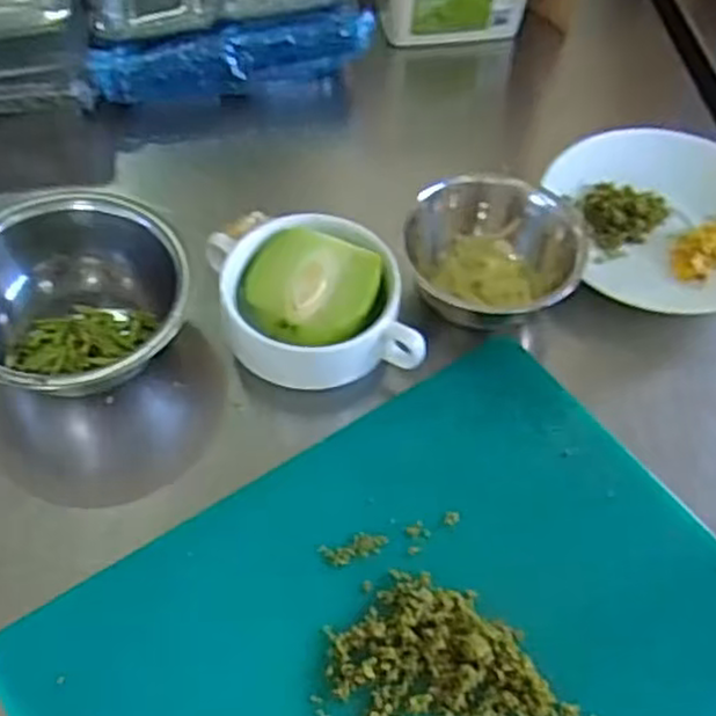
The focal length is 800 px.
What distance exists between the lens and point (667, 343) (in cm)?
52.1

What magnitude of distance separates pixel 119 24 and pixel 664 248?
412 millimetres

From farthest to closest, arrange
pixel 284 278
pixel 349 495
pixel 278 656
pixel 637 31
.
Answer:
pixel 637 31 → pixel 284 278 → pixel 349 495 → pixel 278 656

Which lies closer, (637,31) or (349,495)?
(349,495)

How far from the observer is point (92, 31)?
23.88 inches

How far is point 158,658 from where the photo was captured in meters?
0.368

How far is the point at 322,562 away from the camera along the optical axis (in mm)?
405

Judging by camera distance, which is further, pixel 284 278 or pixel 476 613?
pixel 284 278

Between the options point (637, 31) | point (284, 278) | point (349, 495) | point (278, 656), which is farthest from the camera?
point (637, 31)

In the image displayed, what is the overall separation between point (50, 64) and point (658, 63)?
1.829ft

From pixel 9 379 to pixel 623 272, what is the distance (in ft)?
1.247

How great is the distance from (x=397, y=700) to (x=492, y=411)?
0.579 feet

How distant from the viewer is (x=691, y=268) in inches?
21.08

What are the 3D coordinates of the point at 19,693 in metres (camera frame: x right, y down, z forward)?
(-0.162, 0.160, 0.350)

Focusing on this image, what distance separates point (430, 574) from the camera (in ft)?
1.320

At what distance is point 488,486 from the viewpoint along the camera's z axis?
438 millimetres

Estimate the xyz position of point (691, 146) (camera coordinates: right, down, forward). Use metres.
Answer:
(0.215, -0.130, 0.568)

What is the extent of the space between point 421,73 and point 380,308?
33.7 centimetres

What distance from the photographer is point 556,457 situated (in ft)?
1.487

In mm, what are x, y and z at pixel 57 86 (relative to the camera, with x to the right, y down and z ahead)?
(-215, -187, 598)

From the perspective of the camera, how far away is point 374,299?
1.526ft

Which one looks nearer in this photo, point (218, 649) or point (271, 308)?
point (218, 649)

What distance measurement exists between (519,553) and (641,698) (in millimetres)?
91
